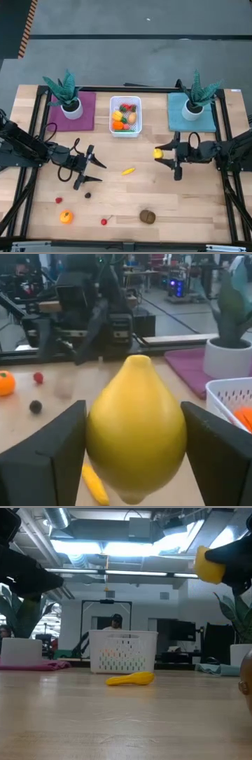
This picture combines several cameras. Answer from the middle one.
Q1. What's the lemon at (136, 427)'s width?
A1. 4.4 centimeters.

